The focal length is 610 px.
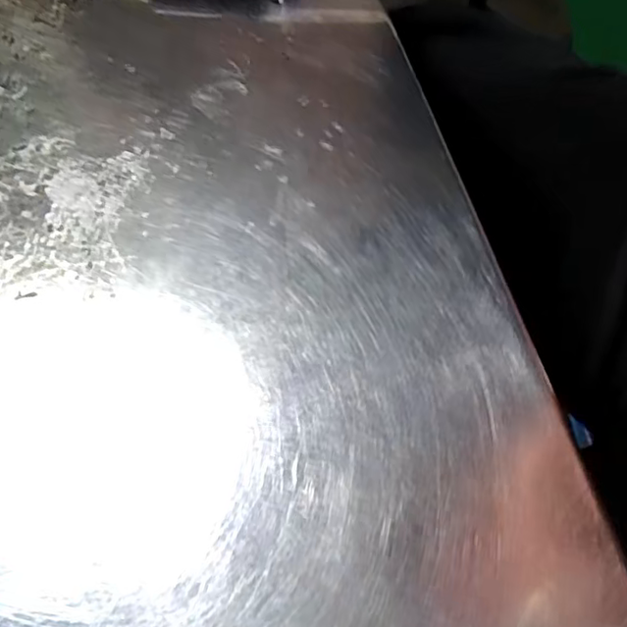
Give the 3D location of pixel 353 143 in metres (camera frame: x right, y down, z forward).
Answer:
(0.019, -0.079, 0.276)

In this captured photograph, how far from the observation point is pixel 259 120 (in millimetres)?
287

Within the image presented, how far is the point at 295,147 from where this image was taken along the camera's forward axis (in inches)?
10.94

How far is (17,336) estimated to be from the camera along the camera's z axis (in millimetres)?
258

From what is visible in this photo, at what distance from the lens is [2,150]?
0.29 metres

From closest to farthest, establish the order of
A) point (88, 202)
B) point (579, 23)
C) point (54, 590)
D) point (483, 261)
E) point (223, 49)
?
1. point (54, 590)
2. point (483, 261)
3. point (88, 202)
4. point (223, 49)
5. point (579, 23)

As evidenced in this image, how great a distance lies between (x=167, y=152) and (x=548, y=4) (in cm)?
123.1

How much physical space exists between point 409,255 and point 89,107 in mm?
174

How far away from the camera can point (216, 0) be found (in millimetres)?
325

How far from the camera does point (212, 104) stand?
293 mm

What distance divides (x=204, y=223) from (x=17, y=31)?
0.17 metres

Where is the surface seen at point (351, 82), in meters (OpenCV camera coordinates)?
(0.019, -0.113, 0.290)

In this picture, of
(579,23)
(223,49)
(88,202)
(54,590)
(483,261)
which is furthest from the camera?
(579,23)

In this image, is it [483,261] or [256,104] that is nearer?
[483,261]

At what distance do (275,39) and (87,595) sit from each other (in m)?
0.26

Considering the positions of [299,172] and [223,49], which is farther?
[223,49]

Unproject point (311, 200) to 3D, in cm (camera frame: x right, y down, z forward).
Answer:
(-0.1, -5.0, 26.6)

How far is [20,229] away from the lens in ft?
0.89

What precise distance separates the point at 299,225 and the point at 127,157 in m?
0.09

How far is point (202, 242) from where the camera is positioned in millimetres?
263

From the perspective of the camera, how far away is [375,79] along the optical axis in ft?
0.95

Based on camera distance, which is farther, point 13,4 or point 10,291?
point 13,4

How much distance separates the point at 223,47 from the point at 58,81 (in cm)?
8.4
